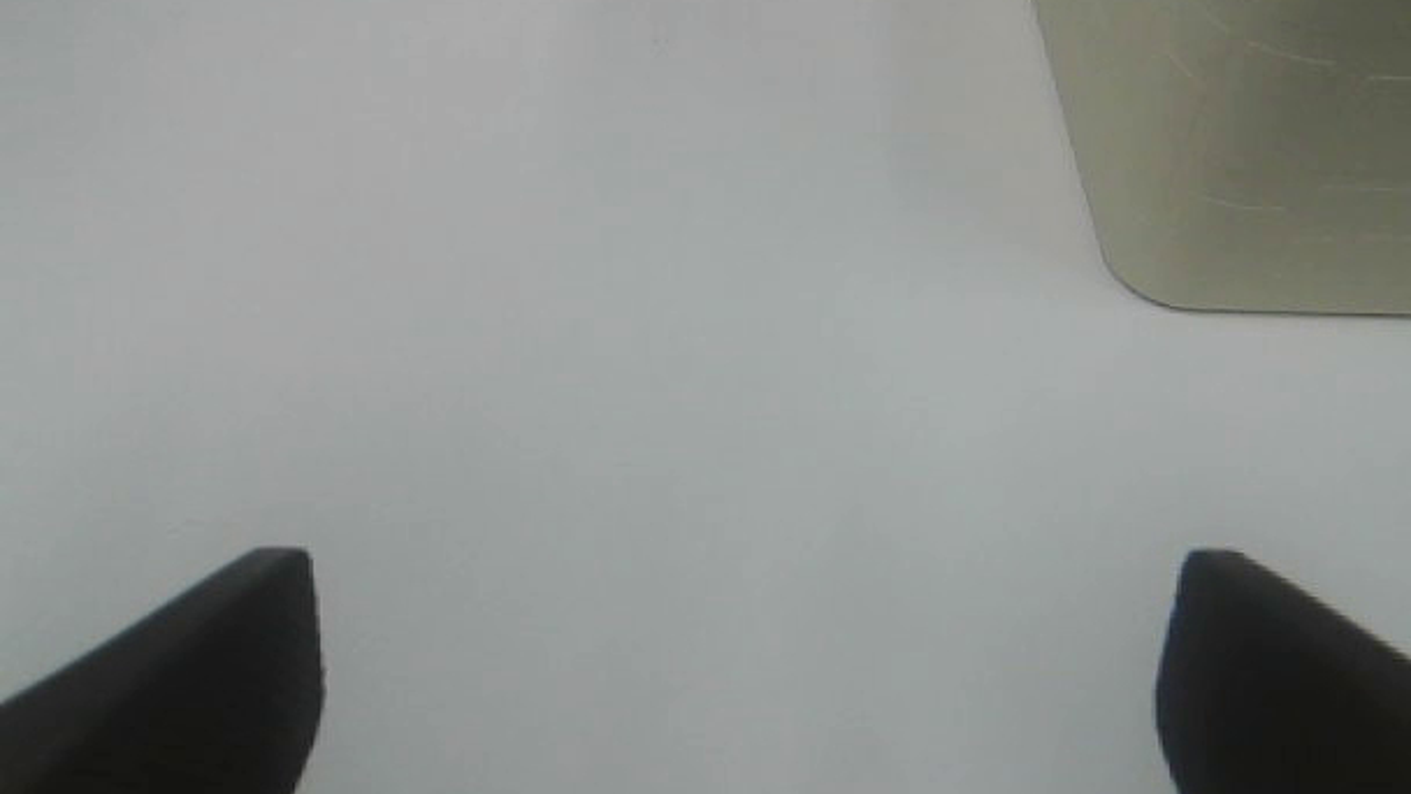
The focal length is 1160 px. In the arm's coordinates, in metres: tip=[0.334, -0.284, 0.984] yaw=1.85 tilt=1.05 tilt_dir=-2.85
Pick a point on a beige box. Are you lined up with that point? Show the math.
Beige box: at (1265, 96)
Where the gripper would land if lowered vertically: below the picture
Offset right in the picture ~ 0.173 m
Offset up in the picture ~ 0.248 m
Picture right, in the arm's axes = (cos(yaw), sin(yaw)) = (cos(1.85), sin(1.85)) = (-0.276, 0.961)
Picture up, in the arm's axes = (-sin(yaw), cos(yaw)) = (-0.961, -0.276)
Move = offset right * picture right + offset up * picture up = 0.173 * (-0.276, 0.961) + 0.248 * (-0.961, -0.276) = (-0.286, 0.098) m
New position = tip + move = (0.334, -0.284) + (-0.286, 0.098) = (0.048, -0.186) m
Length of the move = sqrt((-0.286)**2 + 0.098**2) = 0.302 m
Lined up (within 0.02 m)? 0.302 >= 0.02, so no
